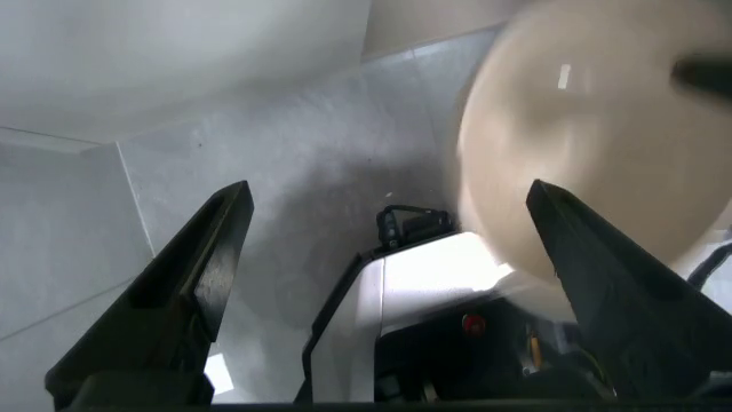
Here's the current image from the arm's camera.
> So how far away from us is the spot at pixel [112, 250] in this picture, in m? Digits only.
0.571
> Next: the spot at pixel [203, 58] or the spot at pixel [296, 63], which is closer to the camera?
spot at pixel [203, 58]
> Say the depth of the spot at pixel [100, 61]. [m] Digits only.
0.313
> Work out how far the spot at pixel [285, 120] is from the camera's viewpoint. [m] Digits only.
0.688
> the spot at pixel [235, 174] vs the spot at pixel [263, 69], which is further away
spot at pixel [235, 174]
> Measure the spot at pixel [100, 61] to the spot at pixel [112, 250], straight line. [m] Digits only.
0.361
